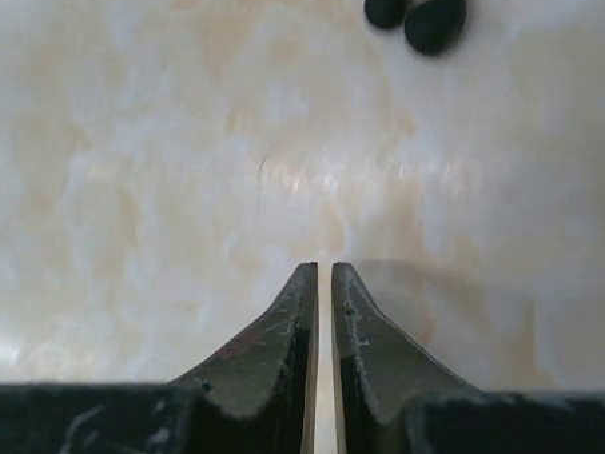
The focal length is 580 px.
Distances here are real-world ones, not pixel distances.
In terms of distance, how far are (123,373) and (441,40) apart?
5.67 inches

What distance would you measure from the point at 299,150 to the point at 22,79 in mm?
109

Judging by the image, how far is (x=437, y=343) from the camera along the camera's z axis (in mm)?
157

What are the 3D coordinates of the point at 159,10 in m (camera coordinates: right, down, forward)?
(-0.046, -0.070, 0.185)

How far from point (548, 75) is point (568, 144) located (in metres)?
0.02

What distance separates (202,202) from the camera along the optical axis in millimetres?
182

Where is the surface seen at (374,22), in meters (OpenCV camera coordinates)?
(0.020, -0.056, 0.154)

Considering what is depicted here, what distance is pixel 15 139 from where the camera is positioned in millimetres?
209

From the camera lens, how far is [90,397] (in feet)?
0.12

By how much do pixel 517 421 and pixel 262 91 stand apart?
151 millimetres

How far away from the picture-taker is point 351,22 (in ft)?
0.53

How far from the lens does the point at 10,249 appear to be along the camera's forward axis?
0.696 ft

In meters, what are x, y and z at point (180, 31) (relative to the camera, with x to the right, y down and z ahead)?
(-0.038, -0.062, 0.182)

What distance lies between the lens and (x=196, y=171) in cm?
18.3

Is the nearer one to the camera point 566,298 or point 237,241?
point 566,298

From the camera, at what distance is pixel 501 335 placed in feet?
0.49

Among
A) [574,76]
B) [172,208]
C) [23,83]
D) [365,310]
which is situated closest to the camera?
[365,310]

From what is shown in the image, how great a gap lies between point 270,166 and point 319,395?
6.9 centimetres

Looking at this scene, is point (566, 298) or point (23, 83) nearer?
point (566, 298)

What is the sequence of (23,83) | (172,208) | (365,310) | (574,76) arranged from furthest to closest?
(23,83) → (172,208) → (574,76) → (365,310)

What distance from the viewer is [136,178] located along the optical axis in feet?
0.63

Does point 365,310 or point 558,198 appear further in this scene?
point 558,198

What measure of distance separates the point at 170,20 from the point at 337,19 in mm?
56
